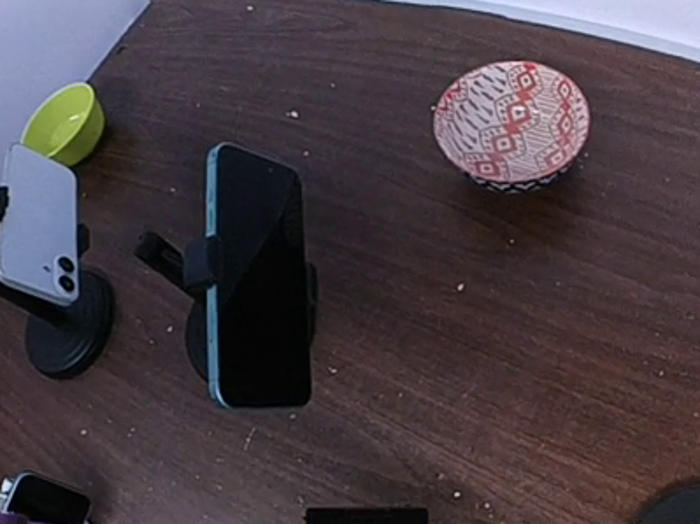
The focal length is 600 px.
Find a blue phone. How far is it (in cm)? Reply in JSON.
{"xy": [260, 365], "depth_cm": 31.4}
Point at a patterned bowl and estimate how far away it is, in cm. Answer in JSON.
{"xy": [513, 118], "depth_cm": 46.4}
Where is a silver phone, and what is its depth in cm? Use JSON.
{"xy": [37, 232], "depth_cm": 40.9}
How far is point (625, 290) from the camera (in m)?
0.399
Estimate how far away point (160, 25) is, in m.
0.710
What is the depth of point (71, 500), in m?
0.430
